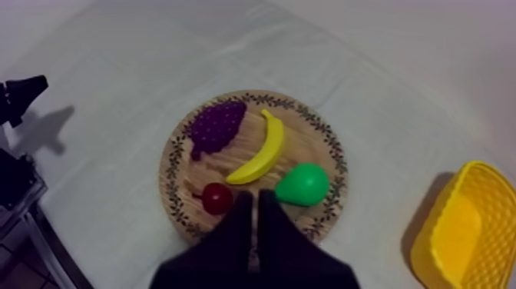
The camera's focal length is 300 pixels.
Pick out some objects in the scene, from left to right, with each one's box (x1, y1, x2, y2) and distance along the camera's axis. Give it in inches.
- round wooden plate: [159, 90, 347, 244], 20.1 in
- purple toy grapes: [190, 101, 246, 161], 18.2 in
- red toy cherry: [202, 183, 233, 215], 16.6 in
- yellow toy banana: [226, 109, 285, 184], 18.4 in
- green toy pear: [275, 163, 329, 207], 16.7 in
- yellow plastic basket: [411, 161, 516, 289], 17.6 in

